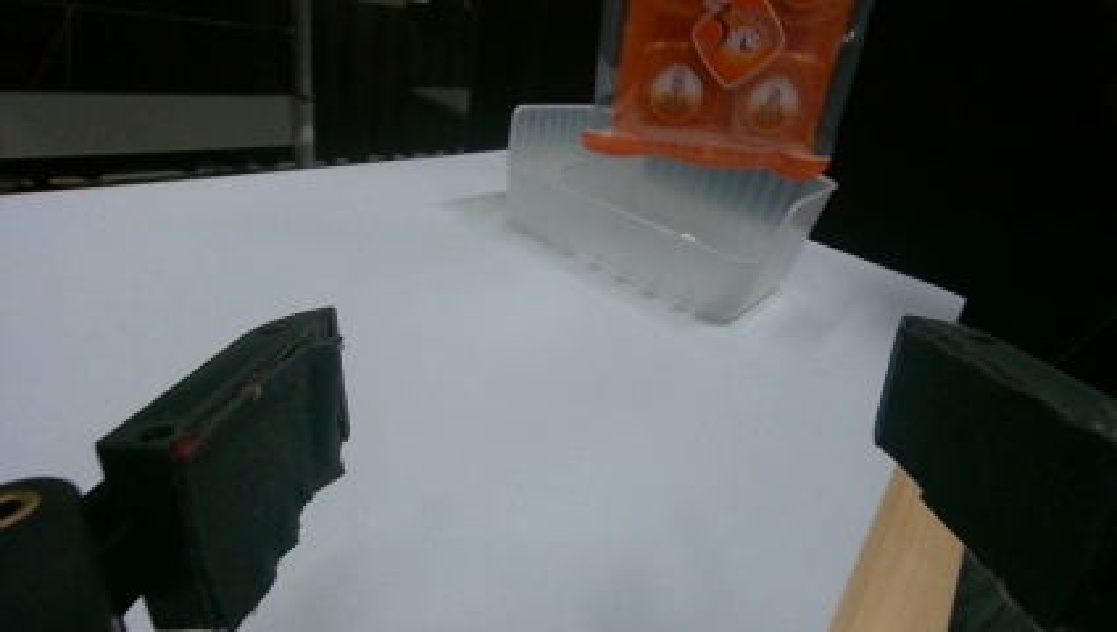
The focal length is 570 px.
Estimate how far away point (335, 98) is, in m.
2.106
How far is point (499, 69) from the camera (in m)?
1.483
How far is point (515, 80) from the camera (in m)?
1.450
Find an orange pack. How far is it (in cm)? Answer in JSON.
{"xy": [733, 72], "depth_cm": 37.4}
